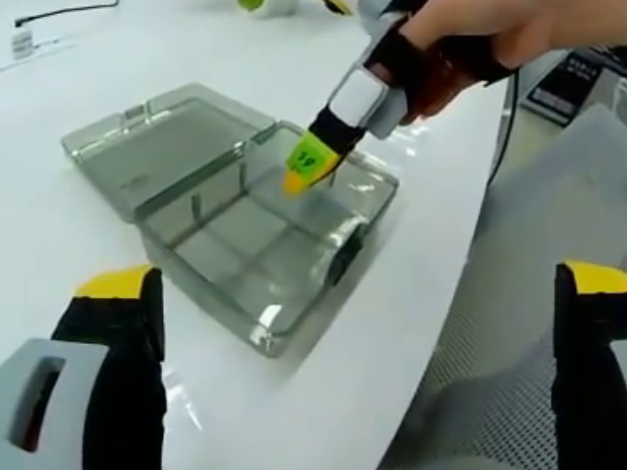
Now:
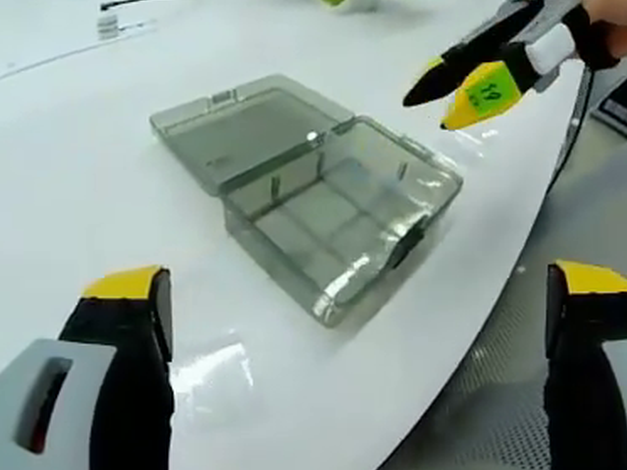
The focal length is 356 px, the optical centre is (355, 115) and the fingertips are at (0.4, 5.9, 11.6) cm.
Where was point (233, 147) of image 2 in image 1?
[150, 165]
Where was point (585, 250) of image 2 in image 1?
[538, 240]
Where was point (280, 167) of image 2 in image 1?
[200, 183]
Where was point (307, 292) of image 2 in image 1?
[241, 321]
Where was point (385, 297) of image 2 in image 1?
[329, 316]
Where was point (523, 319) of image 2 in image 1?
[482, 317]
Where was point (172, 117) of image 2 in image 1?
[85, 137]
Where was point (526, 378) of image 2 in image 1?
[492, 372]
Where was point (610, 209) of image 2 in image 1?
[560, 196]
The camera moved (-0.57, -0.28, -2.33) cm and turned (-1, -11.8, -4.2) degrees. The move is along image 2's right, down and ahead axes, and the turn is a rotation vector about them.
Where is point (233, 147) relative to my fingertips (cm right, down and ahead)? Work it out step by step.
Match in image 1: (150, 165)
Lens distortion: too large to triangulate
Depth ≈ 28.8 cm
Right of the camera ≈ -10.3 cm
Down from the camera ≈ 2.7 cm
Offset = (right, down, depth) − fingertips = (-10.3, 2.7, 28.8) − (0.4, 5.9, 11.6) = (-10.7, -3.2, 17.2) cm
Between the fingers? no
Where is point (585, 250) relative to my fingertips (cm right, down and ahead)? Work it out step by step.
Match in image 1: (538, 240)
Lens distortion: too large to triangulate
Depth ≈ 24.0 cm
Right of the camera ≈ 19.6 cm
Down from the camera ≈ 11.5 cm
Offset = (right, down, depth) − fingertips = (19.6, 11.5, 24.0) − (0.4, 5.9, 11.6) = (19.2, 5.6, 12.4) cm
Between the fingers? no
